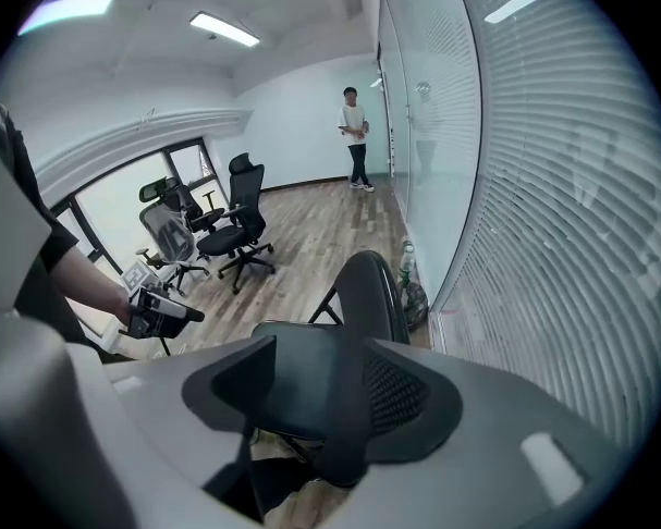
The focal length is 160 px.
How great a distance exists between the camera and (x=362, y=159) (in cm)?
259.8

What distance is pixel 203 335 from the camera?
1.111m

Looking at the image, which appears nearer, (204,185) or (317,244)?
(317,244)

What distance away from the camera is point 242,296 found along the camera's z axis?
4.571ft

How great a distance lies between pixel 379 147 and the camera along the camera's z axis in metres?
2.953

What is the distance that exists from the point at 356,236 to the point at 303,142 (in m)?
2.943

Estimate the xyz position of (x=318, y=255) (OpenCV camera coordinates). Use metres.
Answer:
(-0.121, -0.093, 1.655)

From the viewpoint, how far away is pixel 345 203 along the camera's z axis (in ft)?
8.394

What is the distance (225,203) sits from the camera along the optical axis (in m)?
3.586

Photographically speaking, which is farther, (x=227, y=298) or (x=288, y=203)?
(x=288, y=203)

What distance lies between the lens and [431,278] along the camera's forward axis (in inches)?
38.00

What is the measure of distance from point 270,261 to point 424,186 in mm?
1587

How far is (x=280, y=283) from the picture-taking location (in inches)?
56.48

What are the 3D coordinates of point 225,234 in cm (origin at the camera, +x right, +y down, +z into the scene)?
(-98.0, -27.9, 136.5)

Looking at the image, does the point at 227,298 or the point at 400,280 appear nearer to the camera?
the point at 400,280

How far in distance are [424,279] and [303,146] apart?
3722mm

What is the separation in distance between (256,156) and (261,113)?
41.67 inches
